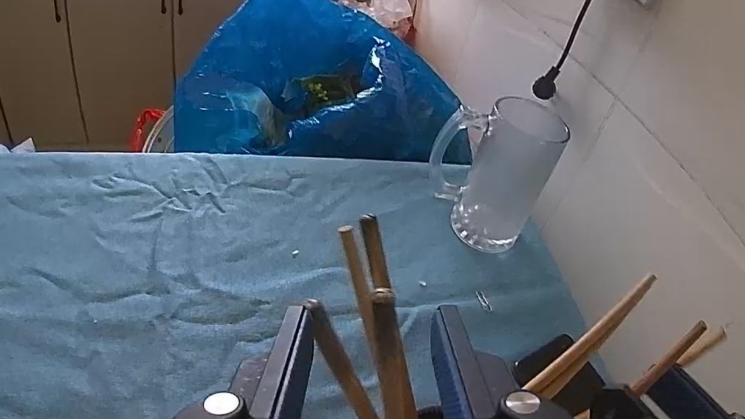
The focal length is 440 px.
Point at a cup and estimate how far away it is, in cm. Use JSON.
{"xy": [523, 143], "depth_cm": 38.1}
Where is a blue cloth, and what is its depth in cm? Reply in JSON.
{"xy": [78, 289], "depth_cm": 32.4}
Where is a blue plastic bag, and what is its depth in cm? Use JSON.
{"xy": [303, 74], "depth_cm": 72.8}
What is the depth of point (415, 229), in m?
0.469
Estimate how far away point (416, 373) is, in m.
0.342
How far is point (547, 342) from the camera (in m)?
0.389
